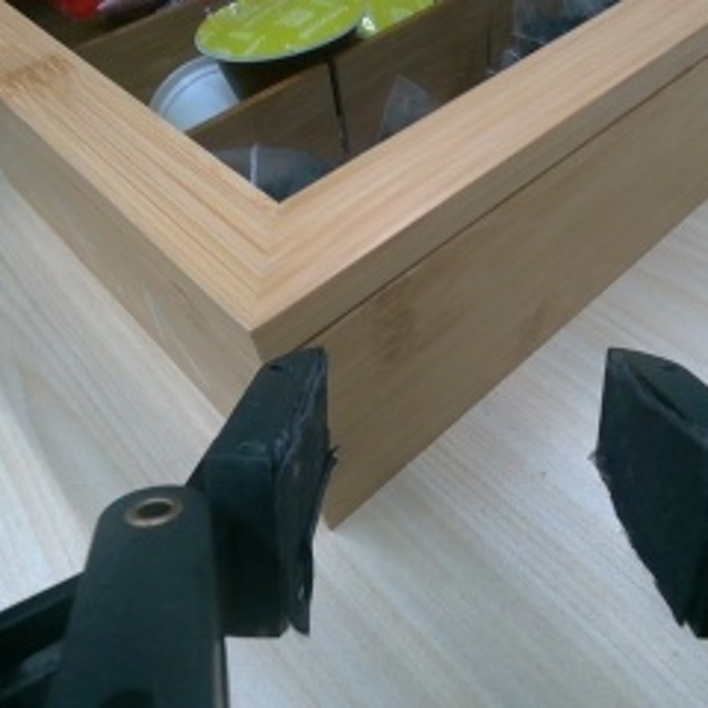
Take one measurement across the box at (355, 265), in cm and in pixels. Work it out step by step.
Physical size ≈ 13.4 cm
Opposite edges: (355, 45), (355, 505)
Size in the image = 505 - 45 = 460 px
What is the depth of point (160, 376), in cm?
21.4
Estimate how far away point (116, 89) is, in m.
0.161
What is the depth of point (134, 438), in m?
0.200
